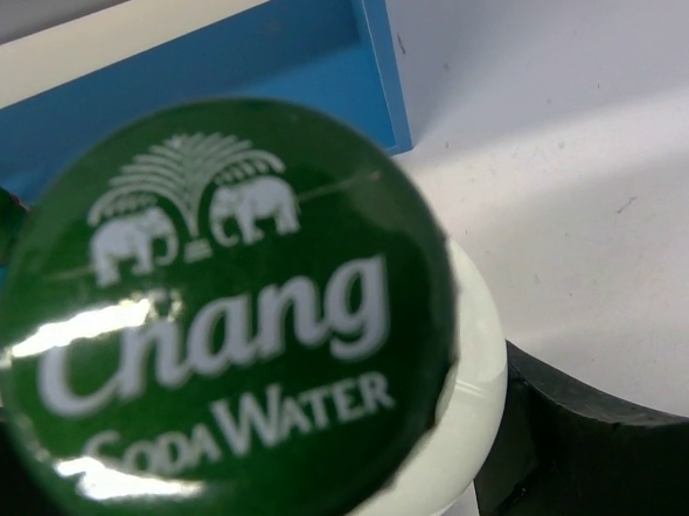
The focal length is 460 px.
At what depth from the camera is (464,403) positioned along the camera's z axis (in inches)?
3.13

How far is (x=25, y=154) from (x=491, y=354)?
50.9cm

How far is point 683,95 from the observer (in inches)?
12.85

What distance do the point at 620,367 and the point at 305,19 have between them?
382 millimetres

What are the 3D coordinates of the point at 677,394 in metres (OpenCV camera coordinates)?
(0.206, 0.084, 0.270)

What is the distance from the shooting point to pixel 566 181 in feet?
1.075

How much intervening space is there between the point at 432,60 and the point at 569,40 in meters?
0.110

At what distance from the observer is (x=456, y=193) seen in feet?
1.133

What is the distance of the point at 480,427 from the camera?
0.265 feet

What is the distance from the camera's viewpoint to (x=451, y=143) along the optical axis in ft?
1.179

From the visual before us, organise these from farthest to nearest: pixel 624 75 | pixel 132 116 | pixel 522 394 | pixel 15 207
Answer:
pixel 132 116 > pixel 15 207 > pixel 624 75 > pixel 522 394

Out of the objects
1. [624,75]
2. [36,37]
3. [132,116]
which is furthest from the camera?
[36,37]

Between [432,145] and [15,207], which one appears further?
[15,207]

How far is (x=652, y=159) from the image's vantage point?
1.042 ft

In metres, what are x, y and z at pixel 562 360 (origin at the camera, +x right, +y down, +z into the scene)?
(0.143, 0.067, 0.292)

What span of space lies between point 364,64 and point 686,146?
25.3cm

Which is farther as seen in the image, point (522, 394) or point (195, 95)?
point (195, 95)

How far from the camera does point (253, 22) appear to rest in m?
0.433

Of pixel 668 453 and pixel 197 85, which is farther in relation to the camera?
pixel 197 85

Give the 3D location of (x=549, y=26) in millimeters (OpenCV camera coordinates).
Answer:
(169, -192, 371)

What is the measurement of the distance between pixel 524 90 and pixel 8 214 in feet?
1.406

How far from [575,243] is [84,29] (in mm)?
524

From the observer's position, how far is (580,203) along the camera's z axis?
32.0 cm
